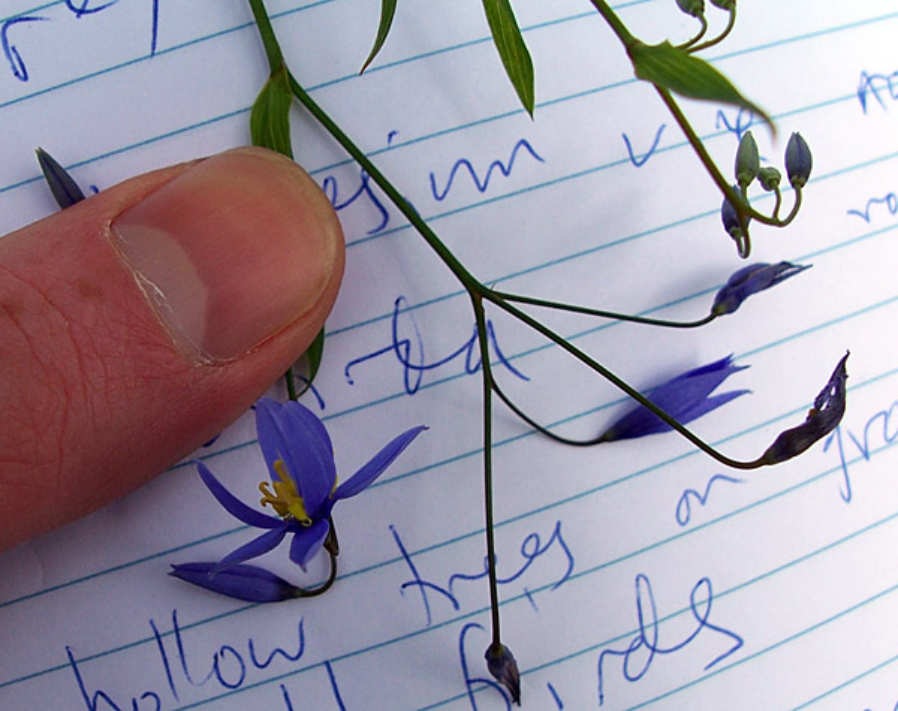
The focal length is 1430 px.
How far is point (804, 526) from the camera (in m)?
0.125
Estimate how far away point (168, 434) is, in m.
0.112
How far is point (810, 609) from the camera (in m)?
0.125
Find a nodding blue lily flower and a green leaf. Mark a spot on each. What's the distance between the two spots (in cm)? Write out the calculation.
Nodding blue lily flower: at (295, 482), depth ~ 10.6 cm
Green leaf: at (687, 75), depth ~ 9.4 cm
Offset in the image plane ~ 3.9 cm
Depth offset = 10.6 - 9.4 = 1.2 cm
Straight-line distance = sqrt(offset in the image plane**2 + depth offset**2) = sqrt(3.9**2 + 1.2**2) = 4.1 cm
